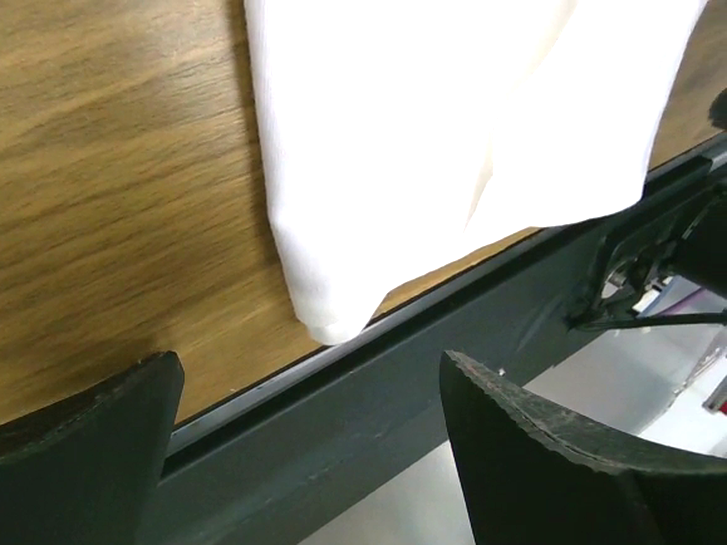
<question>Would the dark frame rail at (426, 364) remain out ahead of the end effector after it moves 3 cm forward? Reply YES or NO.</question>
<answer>YES</answer>
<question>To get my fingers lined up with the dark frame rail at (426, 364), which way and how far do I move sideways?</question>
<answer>6 cm right</answer>
